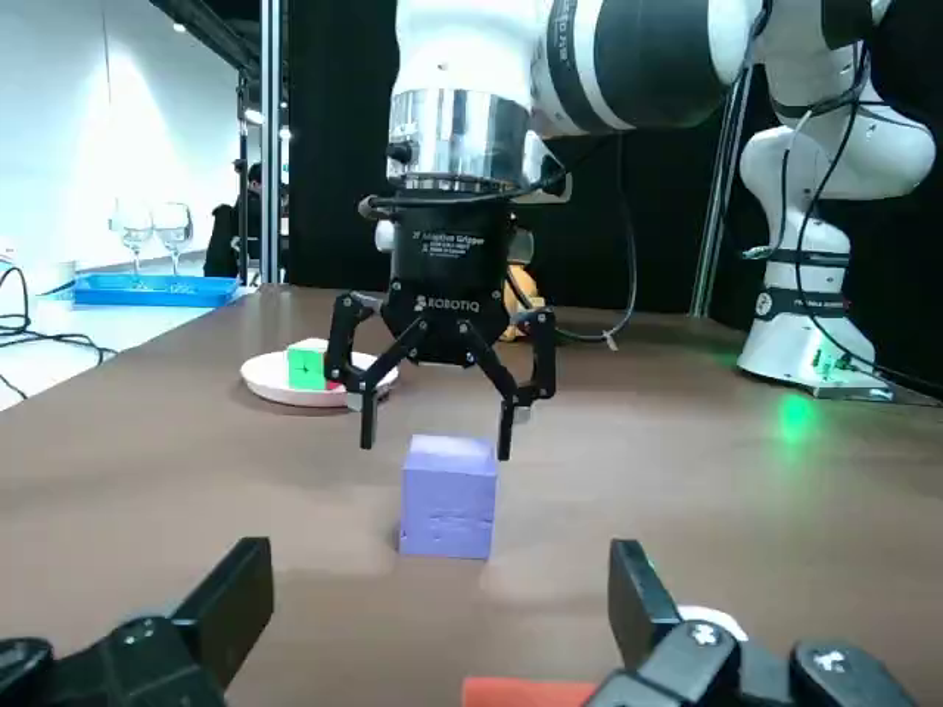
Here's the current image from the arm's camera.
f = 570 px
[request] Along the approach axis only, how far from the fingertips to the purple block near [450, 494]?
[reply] The purple block near [450, 494] is 0.194 m ahead.
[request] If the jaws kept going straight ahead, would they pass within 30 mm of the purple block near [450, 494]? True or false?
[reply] false
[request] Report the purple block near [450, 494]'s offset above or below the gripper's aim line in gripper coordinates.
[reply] Go 0.057 m down.
